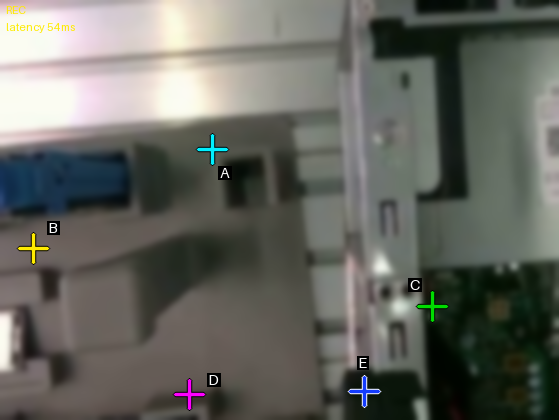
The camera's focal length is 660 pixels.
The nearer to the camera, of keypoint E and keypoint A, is keypoint E.
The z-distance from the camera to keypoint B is 382 mm.
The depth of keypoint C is 358 mm.
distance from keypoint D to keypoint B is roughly 119 mm
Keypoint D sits 381 mm from the camera.
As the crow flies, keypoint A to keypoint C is 150 mm.
